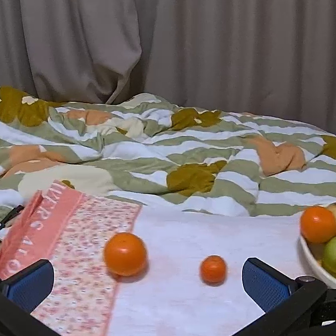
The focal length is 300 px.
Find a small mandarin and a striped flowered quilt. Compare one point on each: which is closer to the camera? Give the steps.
Small mandarin: at (213, 269), depth ≈ 36.9 cm
Striped flowered quilt: at (147, 155), depth ≈ 98.5 cm
Comparison: 36.9 < 98.5
Closer: small mandarin
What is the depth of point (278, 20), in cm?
115.0
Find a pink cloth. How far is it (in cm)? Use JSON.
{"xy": [84, 288], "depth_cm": 37.4}
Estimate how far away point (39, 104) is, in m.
1.104
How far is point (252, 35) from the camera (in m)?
1.204
